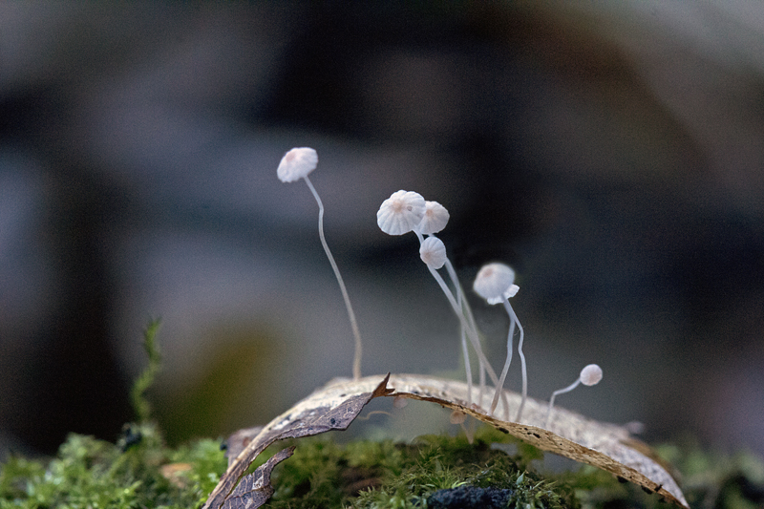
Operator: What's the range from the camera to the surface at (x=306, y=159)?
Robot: Roughly 6.0 centimeters
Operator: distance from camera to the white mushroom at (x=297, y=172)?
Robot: Roughly 6.0 centimeters
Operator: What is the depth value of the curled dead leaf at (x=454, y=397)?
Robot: Roughly 5.9 centimeters
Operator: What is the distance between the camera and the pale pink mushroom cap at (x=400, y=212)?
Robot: Roughly 5.4 centimeters
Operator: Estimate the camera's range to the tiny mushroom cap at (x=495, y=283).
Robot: Roughly 4.8 centimeters
